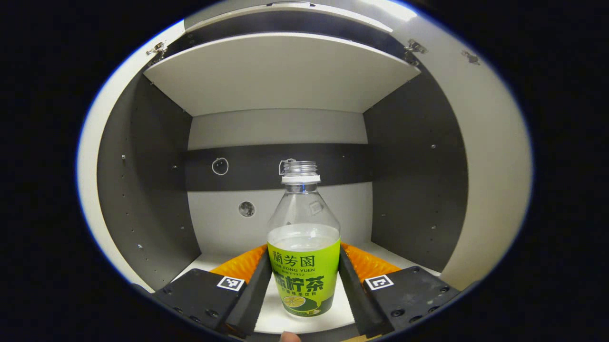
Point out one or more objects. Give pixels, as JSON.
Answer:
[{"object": "clear bottle", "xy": [304, 266]}]

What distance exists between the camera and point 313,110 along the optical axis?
33.0 cm

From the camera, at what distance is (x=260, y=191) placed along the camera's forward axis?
30.1 cm

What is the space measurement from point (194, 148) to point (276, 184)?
0.695 feet

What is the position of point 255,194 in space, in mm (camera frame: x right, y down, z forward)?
(-98, 47, 299)

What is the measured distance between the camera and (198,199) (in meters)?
0.272

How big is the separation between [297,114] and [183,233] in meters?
0.412

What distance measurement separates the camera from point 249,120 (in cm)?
30.3

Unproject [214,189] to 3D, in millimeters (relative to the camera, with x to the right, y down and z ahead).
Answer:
(-186, 37, 280)

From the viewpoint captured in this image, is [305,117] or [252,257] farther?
[305,117]

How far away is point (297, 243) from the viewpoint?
9.1 centimetres

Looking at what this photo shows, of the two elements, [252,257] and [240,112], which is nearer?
[252,257]

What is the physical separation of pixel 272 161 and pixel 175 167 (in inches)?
8.94

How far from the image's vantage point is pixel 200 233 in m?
0.266

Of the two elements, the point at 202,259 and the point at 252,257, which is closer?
the point at 252,257

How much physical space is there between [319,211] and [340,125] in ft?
0.979

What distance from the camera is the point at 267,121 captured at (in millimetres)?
310

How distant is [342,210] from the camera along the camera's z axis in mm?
326
